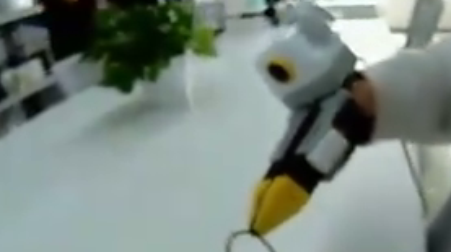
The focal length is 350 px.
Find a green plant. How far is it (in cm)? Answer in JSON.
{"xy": [137, 39], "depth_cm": 78.9}
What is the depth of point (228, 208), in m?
0.462
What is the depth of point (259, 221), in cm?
24.8
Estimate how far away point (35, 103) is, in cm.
253.2
